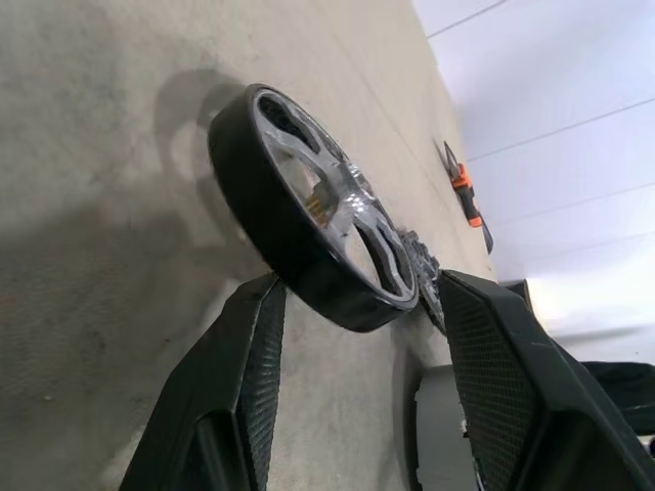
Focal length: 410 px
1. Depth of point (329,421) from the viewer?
13.9 centimetres
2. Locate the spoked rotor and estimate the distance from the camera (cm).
(308,215), 9.6 centimetres
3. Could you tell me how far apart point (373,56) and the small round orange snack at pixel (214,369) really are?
not in frame
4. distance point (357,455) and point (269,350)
8.5 centimetres
